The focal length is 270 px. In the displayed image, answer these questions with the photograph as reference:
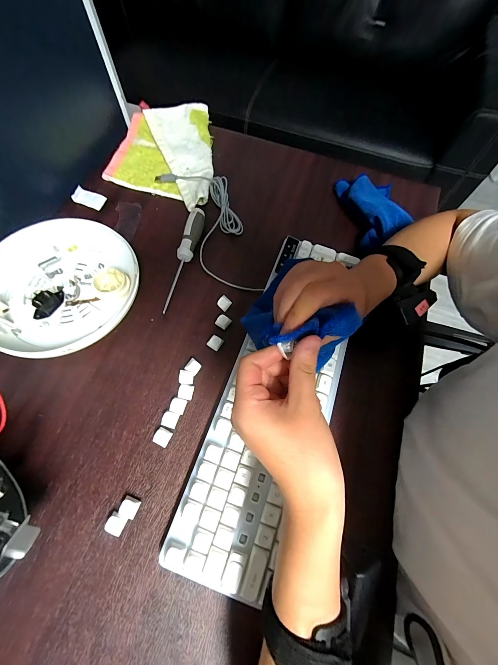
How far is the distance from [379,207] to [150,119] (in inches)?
17.71

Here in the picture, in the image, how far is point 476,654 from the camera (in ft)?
0.512

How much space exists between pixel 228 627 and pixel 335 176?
64.5 centimetres

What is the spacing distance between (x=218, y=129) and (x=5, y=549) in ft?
2.189

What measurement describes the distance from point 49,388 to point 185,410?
0.172 metres

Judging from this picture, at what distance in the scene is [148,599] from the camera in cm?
25.1

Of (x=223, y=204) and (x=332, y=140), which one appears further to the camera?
(x=332, y=140)

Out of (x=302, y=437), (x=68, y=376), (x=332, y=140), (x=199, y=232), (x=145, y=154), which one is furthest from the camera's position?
(x=332, y=140)

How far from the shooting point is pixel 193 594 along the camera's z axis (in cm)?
25.5

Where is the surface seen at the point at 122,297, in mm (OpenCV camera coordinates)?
(-174, -47, 361)

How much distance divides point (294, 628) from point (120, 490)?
207mm

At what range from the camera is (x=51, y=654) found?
233mm

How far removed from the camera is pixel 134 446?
0.994 feet

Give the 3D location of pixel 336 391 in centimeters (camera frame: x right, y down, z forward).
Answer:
(10.4, 7.0, 32.1)

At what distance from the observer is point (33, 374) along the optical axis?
1.081ft

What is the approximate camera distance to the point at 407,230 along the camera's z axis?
0.343 meters

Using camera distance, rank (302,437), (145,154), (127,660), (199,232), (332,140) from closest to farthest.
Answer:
(302,437)
(127,660)
(199,232)
(145,154)
(332,140)

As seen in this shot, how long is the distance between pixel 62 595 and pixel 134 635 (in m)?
0.078

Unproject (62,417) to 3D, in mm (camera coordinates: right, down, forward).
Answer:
(-222, 101, 310)

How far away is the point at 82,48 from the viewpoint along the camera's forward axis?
42.0 centimetres

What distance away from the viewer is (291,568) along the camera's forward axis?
6.83 inches

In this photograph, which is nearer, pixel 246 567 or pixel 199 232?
pixel 246 567

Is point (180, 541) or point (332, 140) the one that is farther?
point (332, 140)
